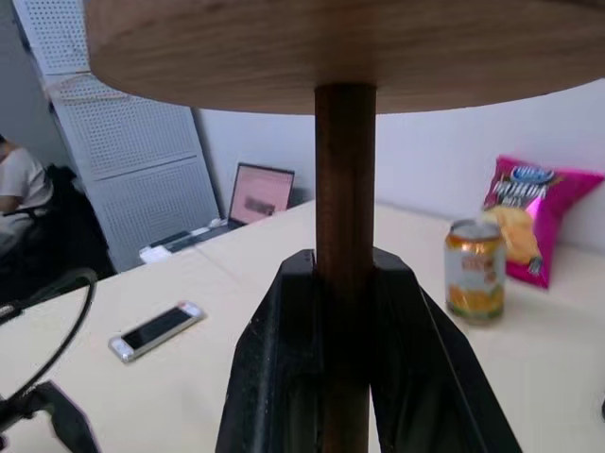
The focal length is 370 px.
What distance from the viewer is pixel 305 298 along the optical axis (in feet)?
0.234

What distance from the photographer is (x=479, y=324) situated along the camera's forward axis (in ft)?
1.410

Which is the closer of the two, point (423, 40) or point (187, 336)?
point (423, 40)

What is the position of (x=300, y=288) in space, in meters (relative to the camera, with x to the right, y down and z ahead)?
(0.000, 0.012, 0.074)

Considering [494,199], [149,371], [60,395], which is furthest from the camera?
[494,199]

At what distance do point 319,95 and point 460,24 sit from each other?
3.5 centimetres

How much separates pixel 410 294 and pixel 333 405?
0.031m

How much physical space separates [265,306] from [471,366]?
3.8 cm

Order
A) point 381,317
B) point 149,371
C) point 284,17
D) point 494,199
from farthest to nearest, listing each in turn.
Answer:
point 494,199 → point 149,371 → point 381,317 → point 284,17

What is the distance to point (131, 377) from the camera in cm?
43.6

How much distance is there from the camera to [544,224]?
51.5 centimetres

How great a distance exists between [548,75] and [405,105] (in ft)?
0.119

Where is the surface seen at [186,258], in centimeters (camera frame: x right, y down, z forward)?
(-22.1, 6.4, 74.4)

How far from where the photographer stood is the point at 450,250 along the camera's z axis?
426mm

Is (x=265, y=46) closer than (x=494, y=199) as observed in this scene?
Yes

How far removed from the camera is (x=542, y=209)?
52.0 cm

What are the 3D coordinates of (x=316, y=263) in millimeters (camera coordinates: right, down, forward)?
(4, 8, 81)

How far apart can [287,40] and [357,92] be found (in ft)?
0.088

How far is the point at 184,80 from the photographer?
0.235 ft

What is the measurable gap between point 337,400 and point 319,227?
0.038 metres

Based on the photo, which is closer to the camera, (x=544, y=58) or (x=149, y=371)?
(x=544, y=58)

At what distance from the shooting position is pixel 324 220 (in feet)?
0.254

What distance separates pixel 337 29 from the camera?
49mm
